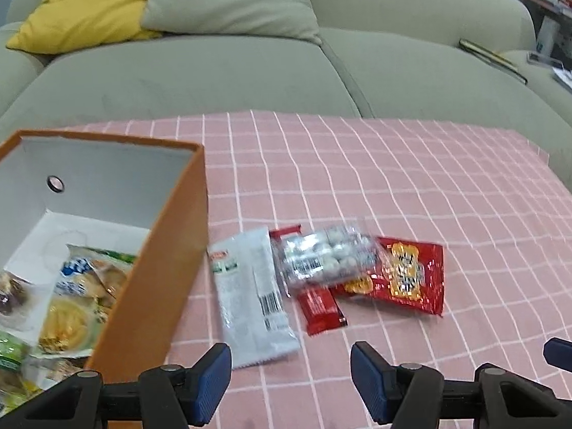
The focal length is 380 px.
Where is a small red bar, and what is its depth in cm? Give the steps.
Pixel: (321, 312)
Opposite edges: (315, 288), (327, 330)
Size in the image = sqrt((327 - 315)^2 + (330 - 288)^2) = 44 px
Physical size: about 3.9 cm
Depth = focal length * physical size / size in the image = 380 * 3.9 / 44 = 33.7 cm
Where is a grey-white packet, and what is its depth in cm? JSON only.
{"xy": [252, 302], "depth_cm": 31.7}
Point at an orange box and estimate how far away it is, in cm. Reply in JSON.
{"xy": [166, 276], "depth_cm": 26.4}
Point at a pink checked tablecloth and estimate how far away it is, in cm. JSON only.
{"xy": [442, 204], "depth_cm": 46.7}
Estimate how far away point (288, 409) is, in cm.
27.8
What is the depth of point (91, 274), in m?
0.260
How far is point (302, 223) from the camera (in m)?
0.417
